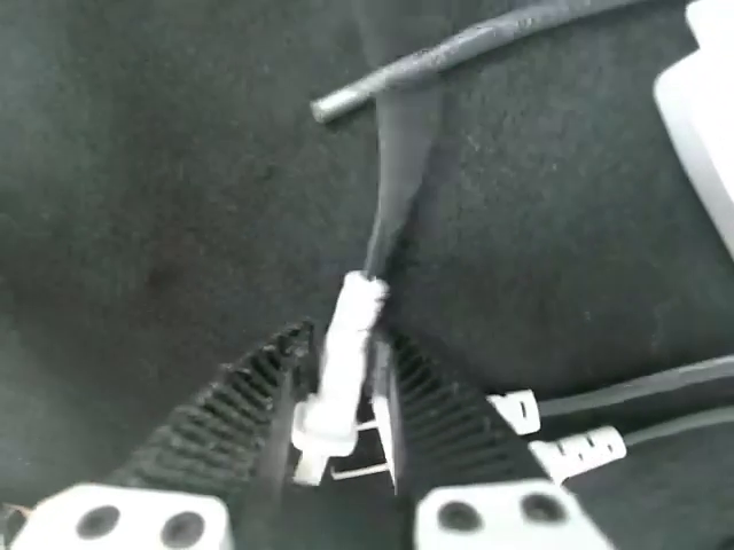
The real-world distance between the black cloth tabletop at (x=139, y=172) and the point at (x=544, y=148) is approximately 9.1 centimeters.
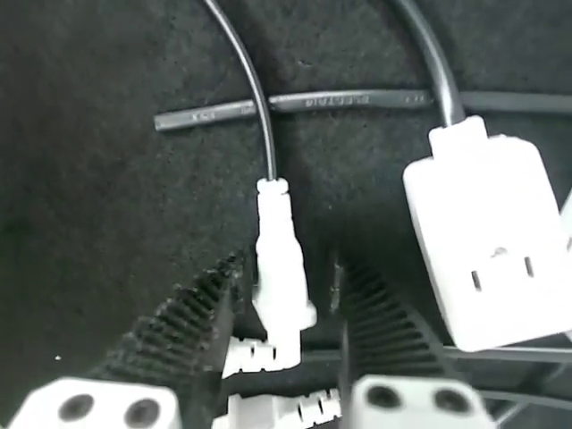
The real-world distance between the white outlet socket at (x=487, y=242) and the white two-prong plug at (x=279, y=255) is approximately 5.3 centimeters.
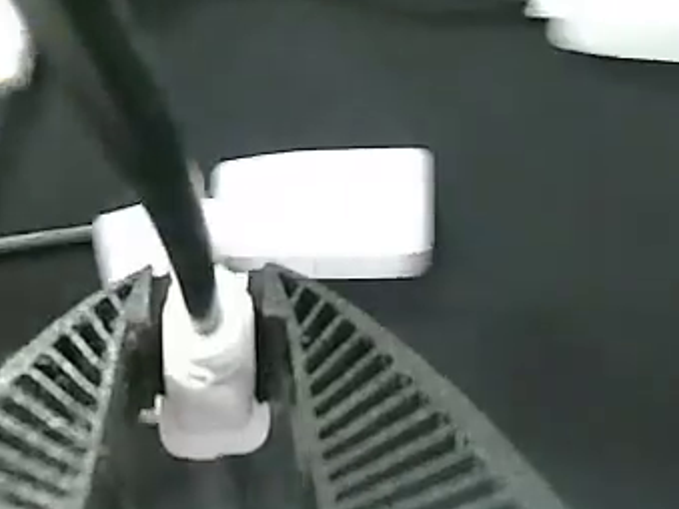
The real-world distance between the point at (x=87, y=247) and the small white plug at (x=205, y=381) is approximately 12.8 centimeters.
